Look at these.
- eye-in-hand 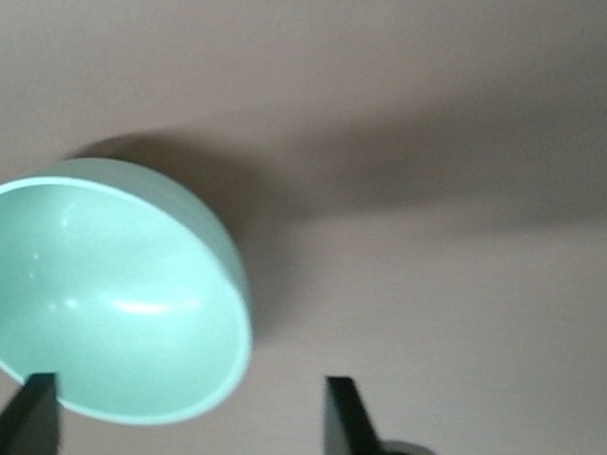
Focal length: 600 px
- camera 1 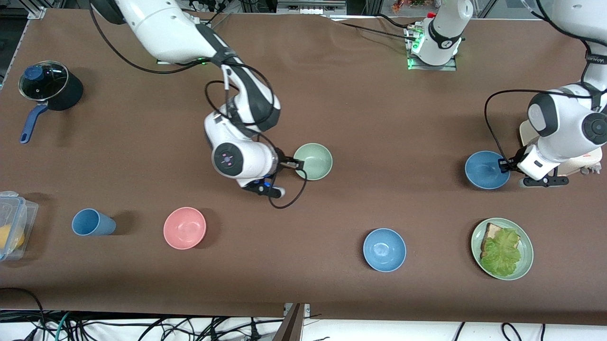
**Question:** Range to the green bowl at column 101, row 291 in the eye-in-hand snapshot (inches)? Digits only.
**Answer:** 11

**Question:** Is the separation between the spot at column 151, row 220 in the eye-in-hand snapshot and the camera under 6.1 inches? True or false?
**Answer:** False

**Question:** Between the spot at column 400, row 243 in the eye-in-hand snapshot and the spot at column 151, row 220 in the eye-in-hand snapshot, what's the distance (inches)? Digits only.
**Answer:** 4

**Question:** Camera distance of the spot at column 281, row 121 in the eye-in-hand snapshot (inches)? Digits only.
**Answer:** 10

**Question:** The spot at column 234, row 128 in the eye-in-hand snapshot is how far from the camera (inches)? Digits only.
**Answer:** 10

